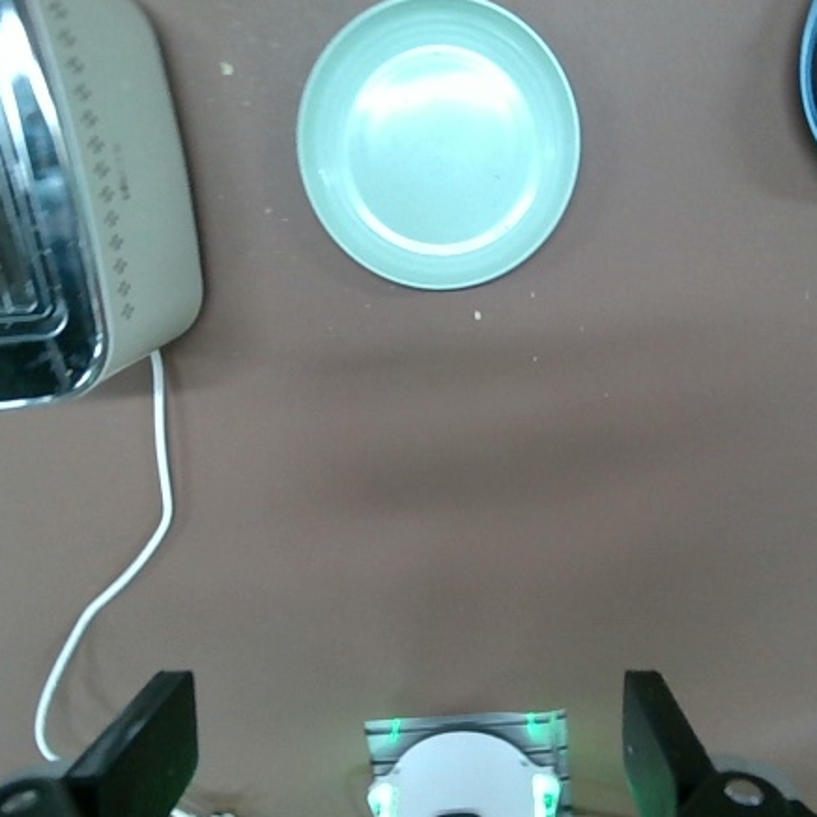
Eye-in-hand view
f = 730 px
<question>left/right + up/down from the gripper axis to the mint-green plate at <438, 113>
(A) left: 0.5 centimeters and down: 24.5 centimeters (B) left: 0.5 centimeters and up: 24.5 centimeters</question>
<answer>(B) left: 0.5 centimeters and up: 24.5 centimeters</answer>
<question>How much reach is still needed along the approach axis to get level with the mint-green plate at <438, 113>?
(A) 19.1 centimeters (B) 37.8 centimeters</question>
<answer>(B) 37.8 centimeters</answer>
